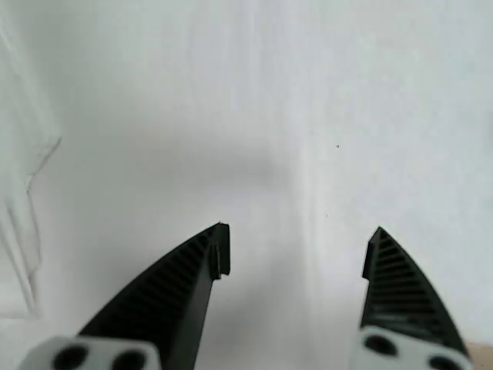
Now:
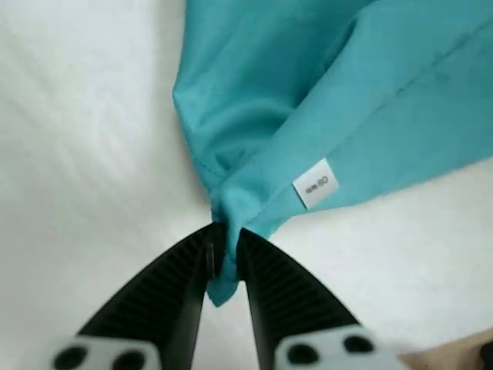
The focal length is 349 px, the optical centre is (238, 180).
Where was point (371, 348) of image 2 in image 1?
on the gripper
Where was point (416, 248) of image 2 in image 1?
out of view
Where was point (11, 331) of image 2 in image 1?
[91, 174]
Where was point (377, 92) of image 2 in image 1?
out of view
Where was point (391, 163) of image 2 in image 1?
out of view
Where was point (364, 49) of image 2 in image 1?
out of view
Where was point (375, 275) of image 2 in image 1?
[482, 253]
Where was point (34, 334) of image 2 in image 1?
[112, 186]
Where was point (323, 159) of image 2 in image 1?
out of view
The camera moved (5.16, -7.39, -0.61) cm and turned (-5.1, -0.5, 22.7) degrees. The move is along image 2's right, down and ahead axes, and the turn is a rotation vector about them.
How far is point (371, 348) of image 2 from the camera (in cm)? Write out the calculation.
In image 1: it moves with the camera, so can't triangulate
Depth ≈ 7.3 cm
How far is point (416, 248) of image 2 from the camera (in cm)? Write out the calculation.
In image 1: out of view, so can't triangulate
Depth ≈ 16.5 cm
